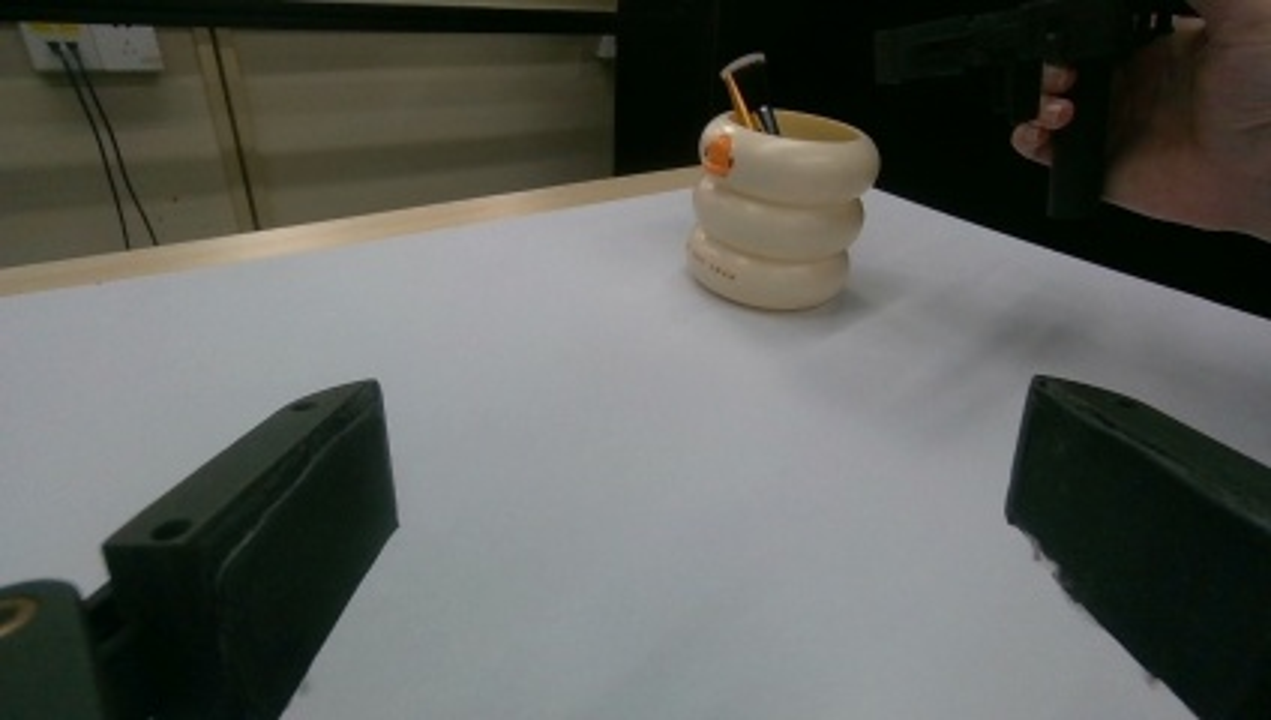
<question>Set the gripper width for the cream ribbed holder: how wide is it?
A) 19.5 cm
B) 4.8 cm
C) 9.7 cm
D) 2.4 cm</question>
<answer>C) 9.7 cm</answer>
